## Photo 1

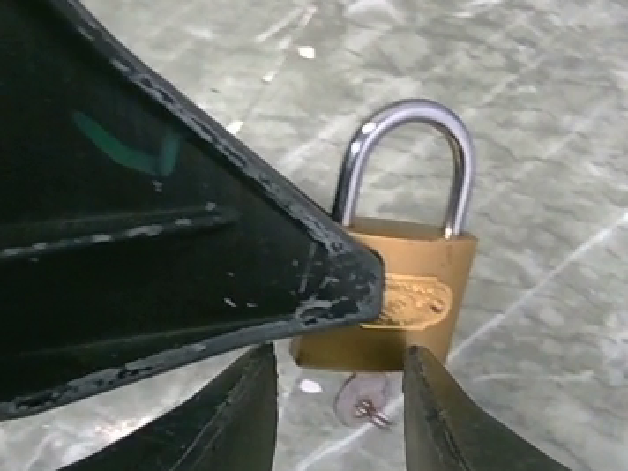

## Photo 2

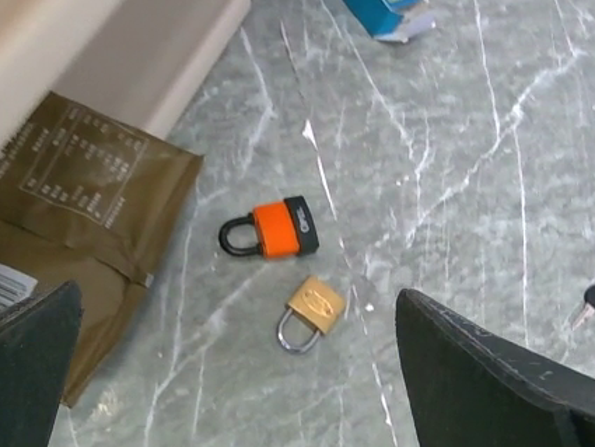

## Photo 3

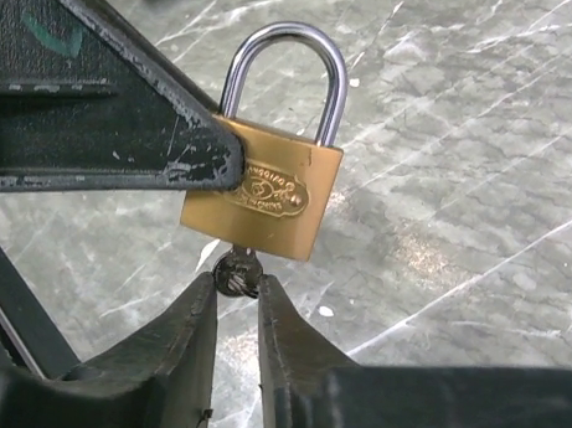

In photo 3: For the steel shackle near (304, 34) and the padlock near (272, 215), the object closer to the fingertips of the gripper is the padlock.
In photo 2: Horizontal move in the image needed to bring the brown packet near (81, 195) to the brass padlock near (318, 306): right.
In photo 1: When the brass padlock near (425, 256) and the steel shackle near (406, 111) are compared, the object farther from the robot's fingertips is the steel shackle.
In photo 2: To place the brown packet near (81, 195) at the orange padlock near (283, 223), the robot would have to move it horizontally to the right in the image.
